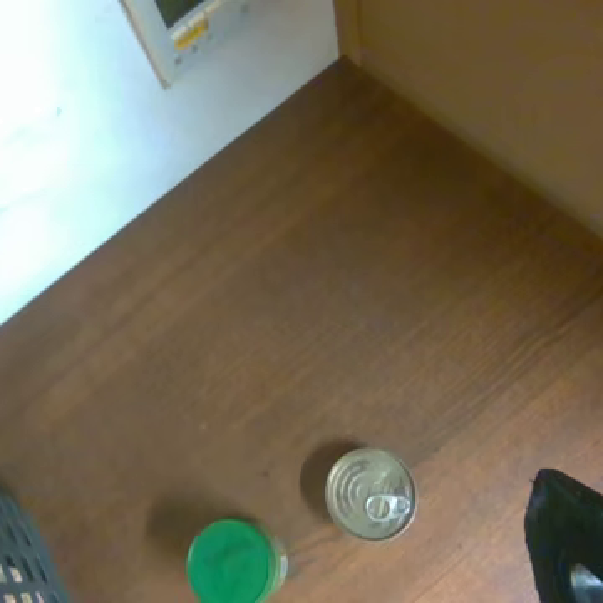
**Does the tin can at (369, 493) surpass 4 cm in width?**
Yes

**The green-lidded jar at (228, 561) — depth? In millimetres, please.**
412 mm

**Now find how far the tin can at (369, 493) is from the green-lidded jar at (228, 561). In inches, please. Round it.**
5 in

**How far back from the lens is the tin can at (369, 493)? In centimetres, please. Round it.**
46 cm

